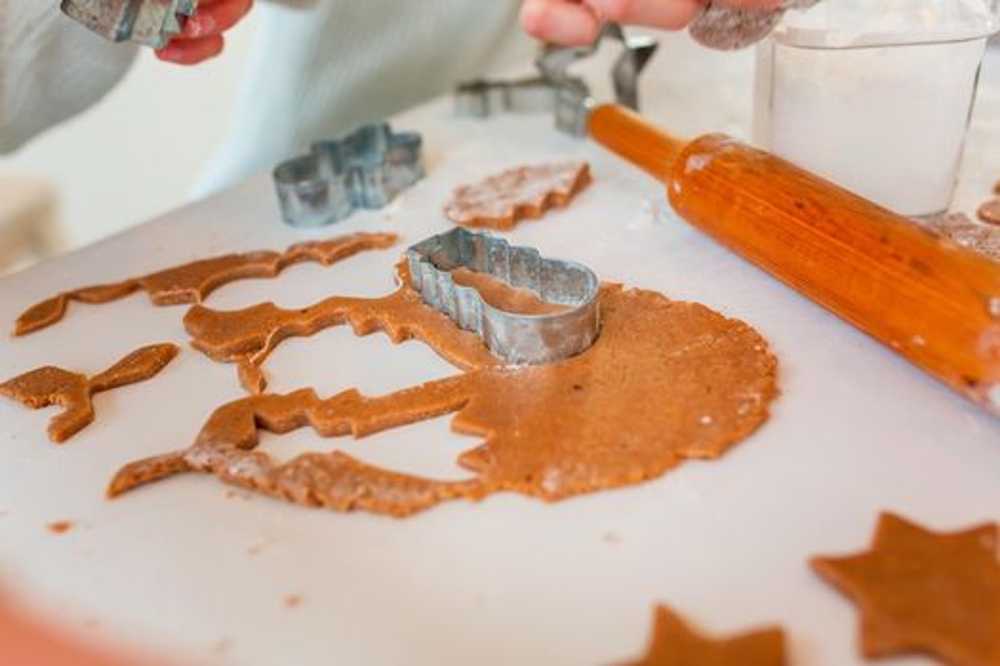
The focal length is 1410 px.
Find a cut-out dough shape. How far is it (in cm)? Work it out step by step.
Position in the image: (515, 411)
Endpoints: (115, 480), (772, 383)
Apparent size = √((772 − 115)² + (480 − 383)²) = 664 px
Physical size ≈ 23.1 cm
Distance from the camera = focal length × physical size / apparent size = 1410 × 23.1 / 664 = 49.1 cm
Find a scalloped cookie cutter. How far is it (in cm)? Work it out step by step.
Position in the image: (519, 276)
Endpoints: (406, 252), (599, 333)
Apparent size = √((599 − 406)² + (333 − 252)²) = 209 px
Physical size ≈ 8.0 cm
Distance from the camera = focal length × physical size / apparent size = 1410 × 8.0 / 209 = 54.0 cm
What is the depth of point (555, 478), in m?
0.463
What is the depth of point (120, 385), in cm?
53.4
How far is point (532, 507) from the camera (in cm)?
45.9
